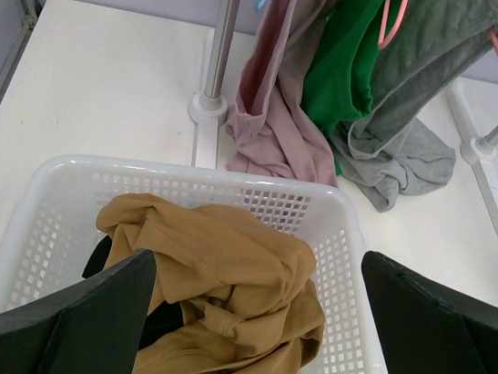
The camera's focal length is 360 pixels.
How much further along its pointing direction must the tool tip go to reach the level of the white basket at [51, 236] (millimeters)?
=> Estimated 133 mm.
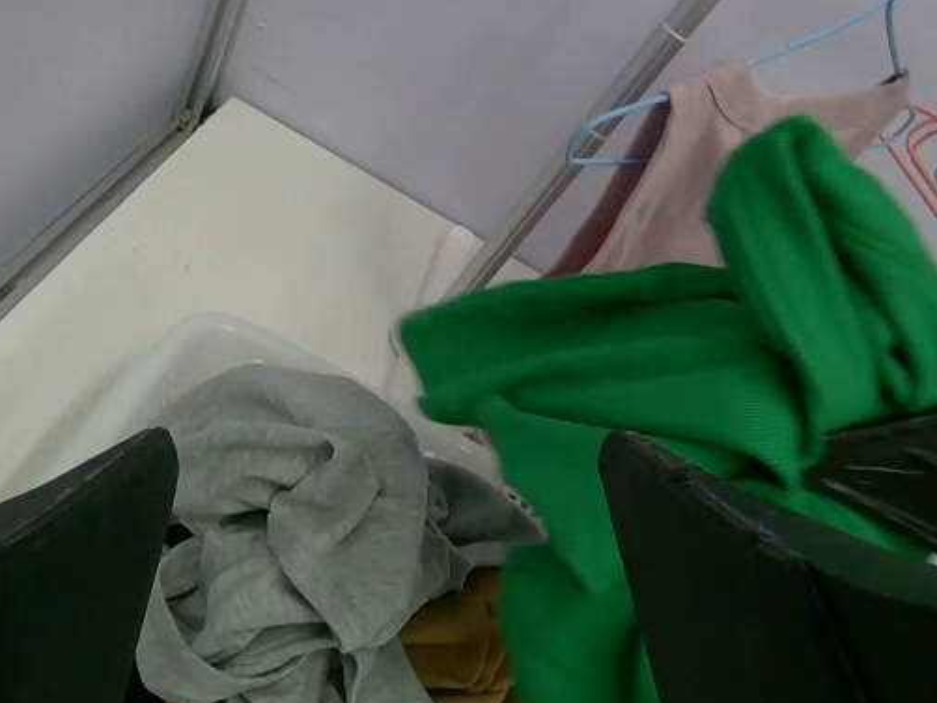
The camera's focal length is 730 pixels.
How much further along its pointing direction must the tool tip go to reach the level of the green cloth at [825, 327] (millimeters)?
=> Estimated 66 mm.
